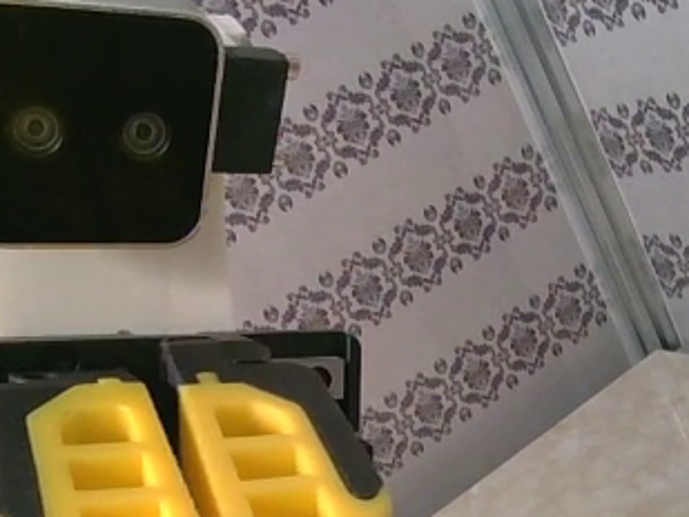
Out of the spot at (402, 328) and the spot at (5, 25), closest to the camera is the spot at (5, 25).
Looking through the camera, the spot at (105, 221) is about 154 millimeters away.
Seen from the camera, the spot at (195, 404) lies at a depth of 137 millimeters.
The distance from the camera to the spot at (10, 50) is 136 millimeters.
